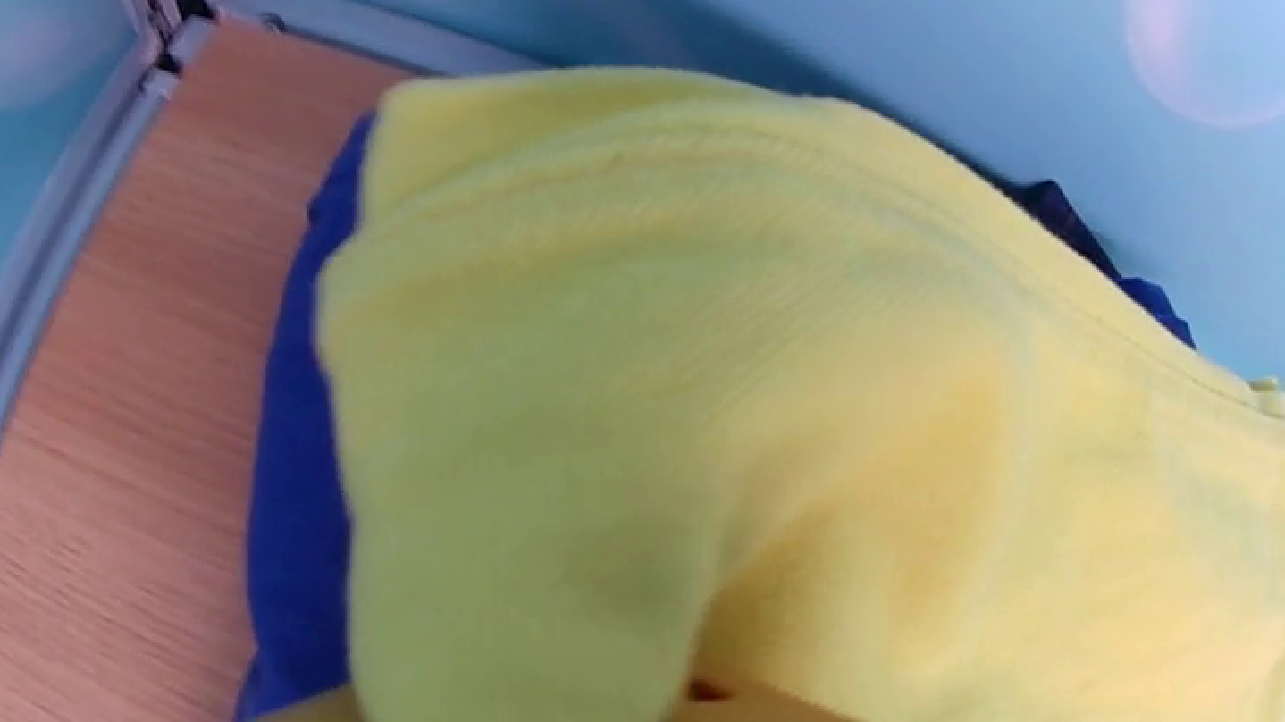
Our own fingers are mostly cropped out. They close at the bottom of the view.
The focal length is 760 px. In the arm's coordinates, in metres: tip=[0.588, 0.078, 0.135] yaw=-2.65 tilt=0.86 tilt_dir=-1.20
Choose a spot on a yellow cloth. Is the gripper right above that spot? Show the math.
Yellow cloth: pixel (1048, 528)
Where the gripper would land: (587, 683)
Offset right in the image ≈ 0.124 m
Offset up in the image ≈ 0.019 m
Image right, in the arm's axes = (cos(yaw), sin(yaw)) = (cos(-2.65), sin(-2.65)) = (-0.882, -0.472)
Image up, in the arm's axes = (-sin(yaw), cos(yaw)) = (0.472, -0.882)
Move = offset right × image right + offset up × image up = 0.124 × (-0.882, -0.472) + 0.019 × (0.472, -0.882) = (-0.100, -0.075) m
Goal = tip + move = (0.588, 0.078) + (-0.100, -0.075) = (0.488, 0.003) m
Length of the move = √((-0.100)² + (-0.075)²) = 0.125 m
Lined up (within 0.02 m)? 0.125 ≥ 0.02, so no
